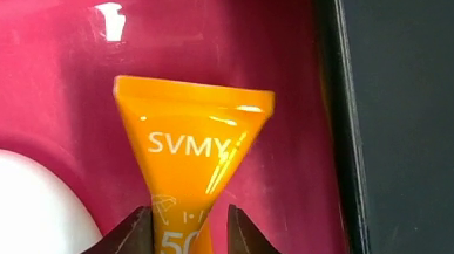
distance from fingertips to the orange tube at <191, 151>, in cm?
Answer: ~3.3 cm
